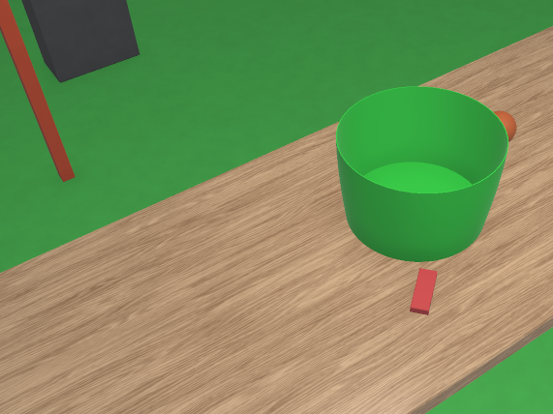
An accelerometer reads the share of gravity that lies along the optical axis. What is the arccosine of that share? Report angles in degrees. 46°.
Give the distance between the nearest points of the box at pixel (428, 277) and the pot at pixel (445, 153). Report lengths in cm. 1.8 centimeters.
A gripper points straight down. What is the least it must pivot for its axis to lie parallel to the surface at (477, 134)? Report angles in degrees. 4°.
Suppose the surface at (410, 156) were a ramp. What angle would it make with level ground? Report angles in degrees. 82°.
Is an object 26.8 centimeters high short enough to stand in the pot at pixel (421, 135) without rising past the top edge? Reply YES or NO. NO.
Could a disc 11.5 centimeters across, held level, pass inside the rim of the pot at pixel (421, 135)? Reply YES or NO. YES.
